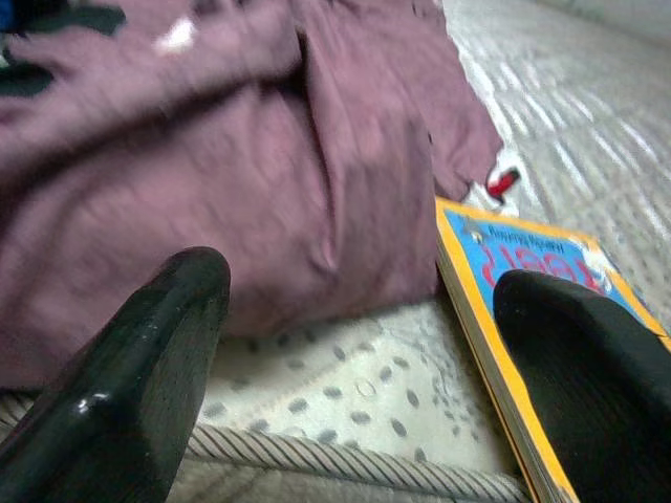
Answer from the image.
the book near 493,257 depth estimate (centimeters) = 25.6
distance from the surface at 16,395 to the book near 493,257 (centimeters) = 23.6
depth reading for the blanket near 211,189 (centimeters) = 14.1
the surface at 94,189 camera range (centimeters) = 12.8
